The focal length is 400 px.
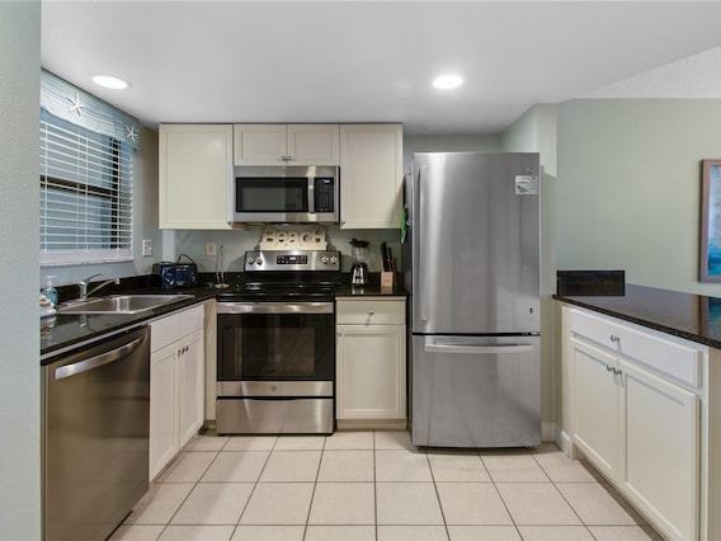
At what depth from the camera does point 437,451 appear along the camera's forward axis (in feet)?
7.91

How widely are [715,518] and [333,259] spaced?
2.42 metres

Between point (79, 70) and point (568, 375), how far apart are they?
121 inches

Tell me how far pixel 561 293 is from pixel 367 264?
4.65 feet

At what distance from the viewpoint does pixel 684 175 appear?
287 centimetres

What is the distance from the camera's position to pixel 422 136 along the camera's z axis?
319 centimetres

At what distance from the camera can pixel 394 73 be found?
206 centimetres

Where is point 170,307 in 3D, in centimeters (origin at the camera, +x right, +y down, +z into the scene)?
(-98, 19, 214)

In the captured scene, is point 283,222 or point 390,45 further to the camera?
point 283,222

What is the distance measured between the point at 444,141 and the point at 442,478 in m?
2.38

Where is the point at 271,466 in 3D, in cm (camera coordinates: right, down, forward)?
(-49, 109, 227)

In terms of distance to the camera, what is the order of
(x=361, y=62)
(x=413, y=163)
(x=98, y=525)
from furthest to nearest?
(x=413, y=163)
(x=361, y=62)
(x=98, y=525)

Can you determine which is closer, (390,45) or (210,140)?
(390,45)

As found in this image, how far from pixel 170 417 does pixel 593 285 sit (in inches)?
106

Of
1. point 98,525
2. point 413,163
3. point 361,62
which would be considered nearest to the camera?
point 98,525

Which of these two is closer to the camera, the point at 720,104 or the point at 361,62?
the point at 361,62

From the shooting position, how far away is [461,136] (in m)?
3.18

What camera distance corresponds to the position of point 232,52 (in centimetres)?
188

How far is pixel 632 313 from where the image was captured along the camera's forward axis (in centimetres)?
172

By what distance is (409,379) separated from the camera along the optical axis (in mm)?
2613

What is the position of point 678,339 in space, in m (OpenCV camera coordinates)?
(1.15, 0.25, 1.41)

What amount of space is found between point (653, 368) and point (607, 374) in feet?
1.08

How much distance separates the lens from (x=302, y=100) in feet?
8.05
